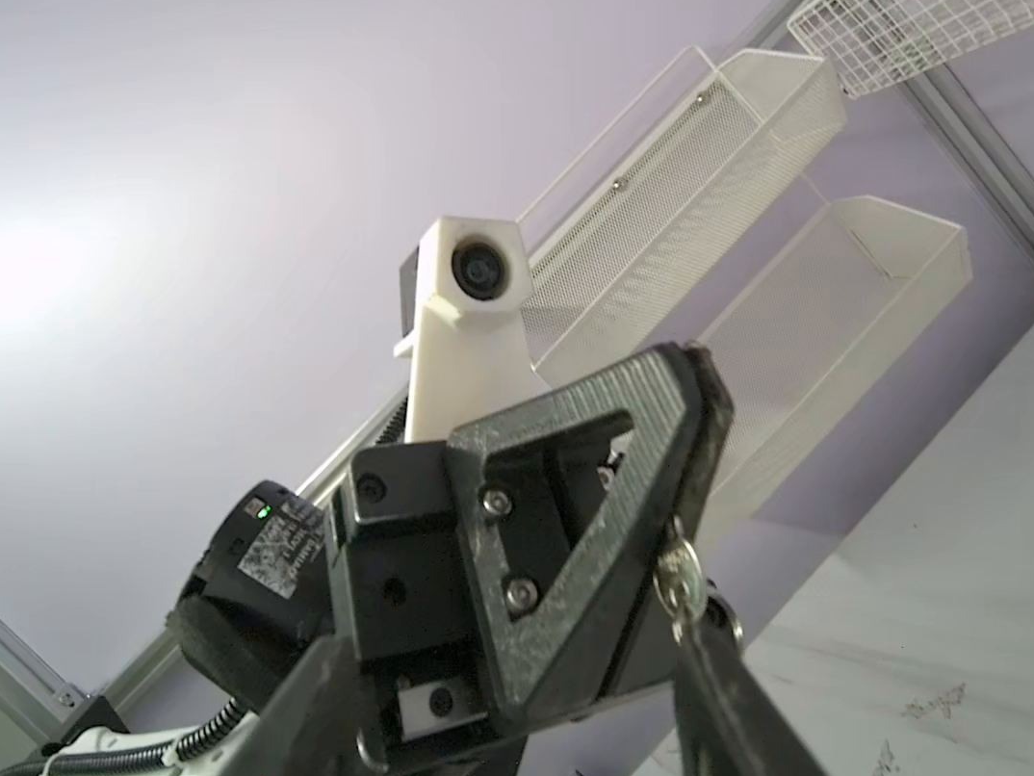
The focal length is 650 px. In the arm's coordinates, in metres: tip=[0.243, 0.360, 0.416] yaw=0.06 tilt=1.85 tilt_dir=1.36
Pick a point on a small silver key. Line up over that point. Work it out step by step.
Small silver key: pixel (679, 583)
Spot straight below the gripper: below the picture
Gap right in the picture ~ 0.022 m
Gap up in the picture ~ 0.030 m
Picture right, in the arm's axes = (cos(yaw), sin(yaw)) = (cos(0.06), sin(0.06)) = (0.998, 0.060)
Picture up, in the arm's axes = (-sin(yaw), cos(yaw)) = (-0.060, 0.998)
Move = gap right * picture right + gap up * picture up = 0.022 * (0.998, 0.060) + 0.030 * (-0.060, 0.998) = (0.020, 0.031) m
Target = tip + move = (0.243, 0.360) + (0.020, 0.031) = (0.263, 0.391) m
Length of the move = sqrt(0.020**2 + 0.031**2) = 0.037 m
Already lined up (within 0.02 m)? 0.037 >= 0.02, so no
